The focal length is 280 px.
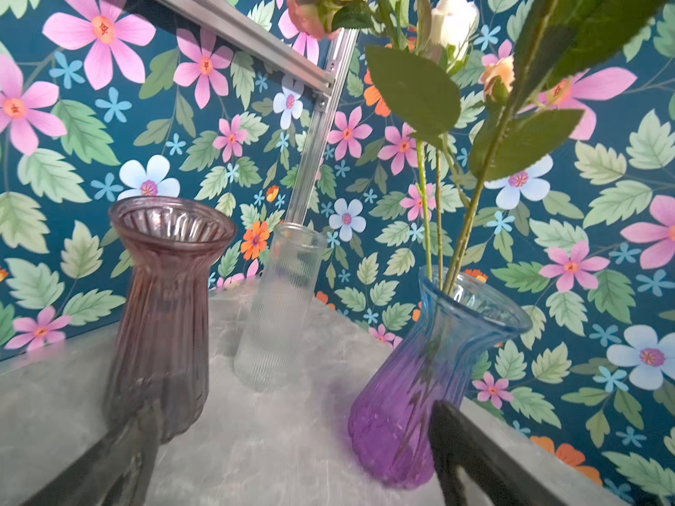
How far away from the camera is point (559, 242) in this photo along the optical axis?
0.495 metres

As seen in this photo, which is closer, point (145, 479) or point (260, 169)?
point (145, 479)

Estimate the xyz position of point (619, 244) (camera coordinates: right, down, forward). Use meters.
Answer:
(0.397, -0.011, 0.466)

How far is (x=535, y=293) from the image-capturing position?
52.0 cm

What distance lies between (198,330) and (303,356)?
0.757 feet

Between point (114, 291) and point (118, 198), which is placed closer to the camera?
point (118, 198)

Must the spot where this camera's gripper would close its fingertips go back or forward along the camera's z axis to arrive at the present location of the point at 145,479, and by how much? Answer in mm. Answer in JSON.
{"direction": "back", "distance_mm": 25}

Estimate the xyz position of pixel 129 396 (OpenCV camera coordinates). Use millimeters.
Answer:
(-195, 126, 238)

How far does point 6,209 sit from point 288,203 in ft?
1.558

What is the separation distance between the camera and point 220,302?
49.4 centimetres

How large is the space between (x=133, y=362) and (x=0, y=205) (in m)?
0.203

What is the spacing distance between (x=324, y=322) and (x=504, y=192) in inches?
14.86

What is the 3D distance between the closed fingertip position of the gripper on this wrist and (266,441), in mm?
273

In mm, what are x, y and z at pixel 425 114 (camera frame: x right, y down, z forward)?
(52, -80, 185)

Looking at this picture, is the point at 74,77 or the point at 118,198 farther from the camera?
the point at 118,198

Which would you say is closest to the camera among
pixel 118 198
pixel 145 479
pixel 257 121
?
pixel 145 479

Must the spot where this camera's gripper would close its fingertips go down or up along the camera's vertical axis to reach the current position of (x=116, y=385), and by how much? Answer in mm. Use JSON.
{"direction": "down", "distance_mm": 63}

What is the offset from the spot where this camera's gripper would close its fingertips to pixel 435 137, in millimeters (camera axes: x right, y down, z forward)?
(77, -123, 106)

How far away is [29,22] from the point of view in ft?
0.697

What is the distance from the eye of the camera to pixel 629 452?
1.634 feet

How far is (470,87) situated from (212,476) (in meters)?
0.624

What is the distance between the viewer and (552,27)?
128 mm

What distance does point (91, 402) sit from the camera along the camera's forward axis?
26.7 centimetres

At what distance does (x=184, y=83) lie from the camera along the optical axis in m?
0.350

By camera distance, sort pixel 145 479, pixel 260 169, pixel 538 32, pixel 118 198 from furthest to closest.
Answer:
pixel 260 169, pixel 118 198, pixel 538 32, pixel 145 479

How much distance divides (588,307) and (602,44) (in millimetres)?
494

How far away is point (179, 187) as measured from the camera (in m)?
0.400
